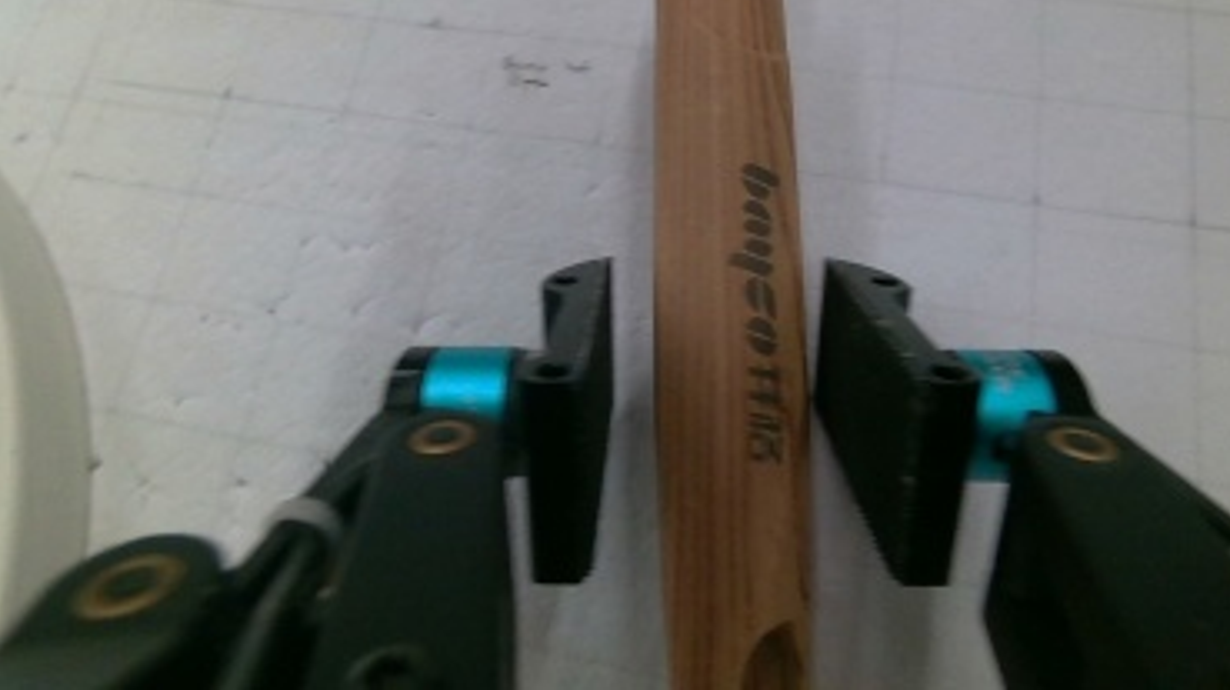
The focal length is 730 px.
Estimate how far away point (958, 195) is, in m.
0.117
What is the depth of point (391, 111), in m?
0.130
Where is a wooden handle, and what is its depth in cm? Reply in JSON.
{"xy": [731, 358], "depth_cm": 8.2}
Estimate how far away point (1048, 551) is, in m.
0.061
